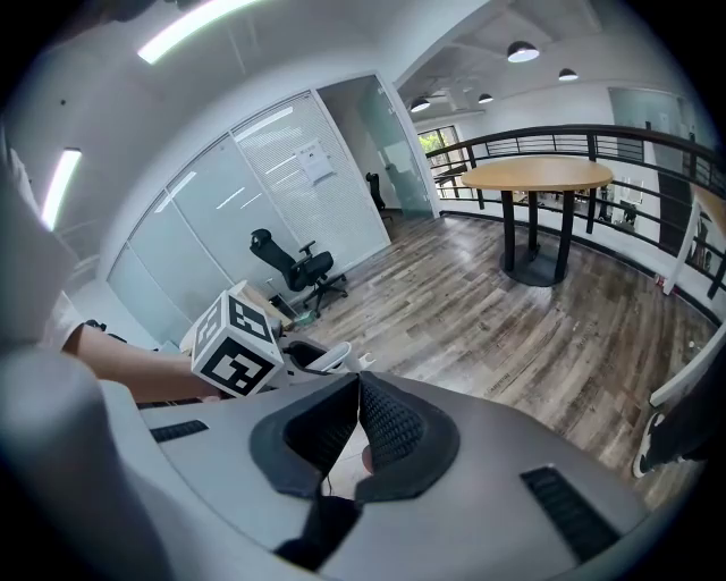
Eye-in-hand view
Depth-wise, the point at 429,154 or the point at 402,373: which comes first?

Going with the point at 402,373.

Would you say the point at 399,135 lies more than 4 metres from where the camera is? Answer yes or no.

no

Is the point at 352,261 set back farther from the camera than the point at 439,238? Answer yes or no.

yes

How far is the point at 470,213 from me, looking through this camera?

Roughly 1.99 metres from the viewpoint.

